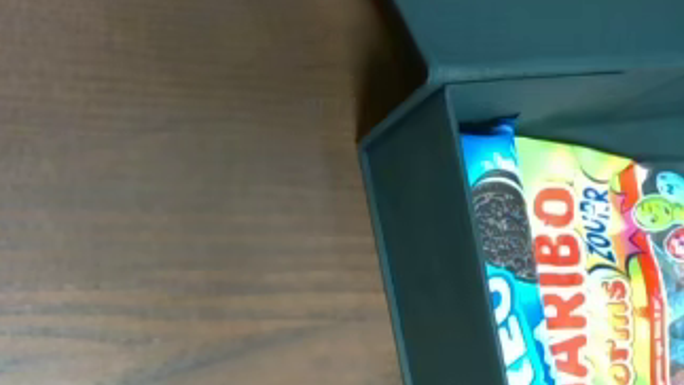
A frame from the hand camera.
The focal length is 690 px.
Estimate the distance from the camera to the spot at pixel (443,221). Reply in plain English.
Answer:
24.0 cm or so.
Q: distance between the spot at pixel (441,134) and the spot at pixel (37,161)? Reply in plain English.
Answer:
About 14.3 cm, straight-line.
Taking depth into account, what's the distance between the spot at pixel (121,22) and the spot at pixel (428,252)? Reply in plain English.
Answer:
roughly 14.5 cm
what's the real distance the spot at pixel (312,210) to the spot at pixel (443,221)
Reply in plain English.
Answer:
Approximately 6.5 cm.
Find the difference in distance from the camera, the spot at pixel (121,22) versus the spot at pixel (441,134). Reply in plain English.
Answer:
The spot at pixel (121,22) sits 4.4 cm further back.
